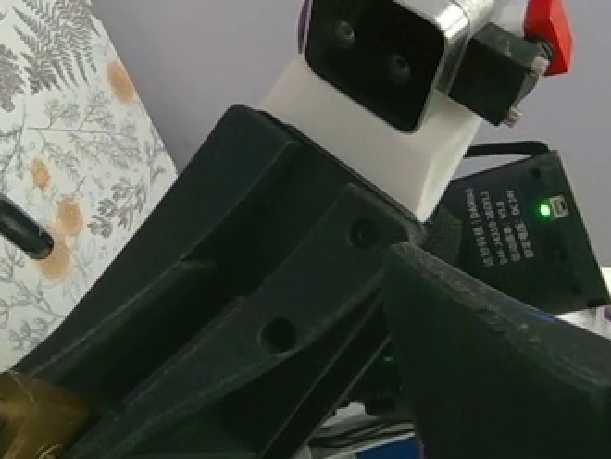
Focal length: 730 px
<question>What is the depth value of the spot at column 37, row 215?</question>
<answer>470 mm</answer>
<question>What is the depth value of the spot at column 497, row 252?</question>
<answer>257 mm</answer>
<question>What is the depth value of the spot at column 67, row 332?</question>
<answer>168 mm</answer>
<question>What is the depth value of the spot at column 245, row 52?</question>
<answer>664 mm</answer>
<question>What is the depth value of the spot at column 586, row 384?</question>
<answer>85 mm</answer>
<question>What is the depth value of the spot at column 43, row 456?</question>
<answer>145 mm</answer>
